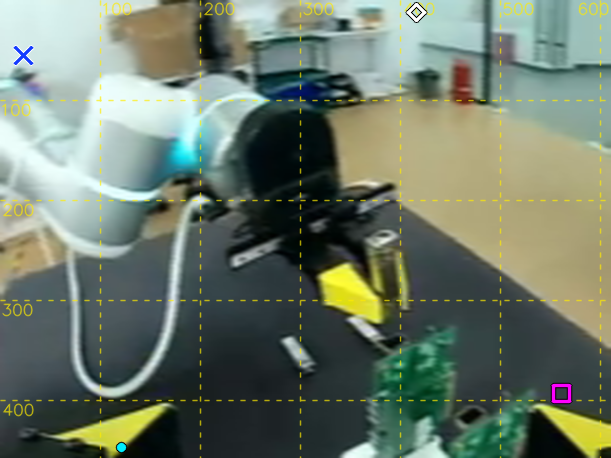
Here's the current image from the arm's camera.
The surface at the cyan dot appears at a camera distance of 8 centimeters.
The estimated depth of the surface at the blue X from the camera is 346 centimeters.
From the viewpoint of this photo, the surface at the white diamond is 491 centimeters away.
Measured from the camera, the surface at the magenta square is 41 centimeters away.
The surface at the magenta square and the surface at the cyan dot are 45 centimeters apart.
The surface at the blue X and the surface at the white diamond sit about 404 centimeters from each other.
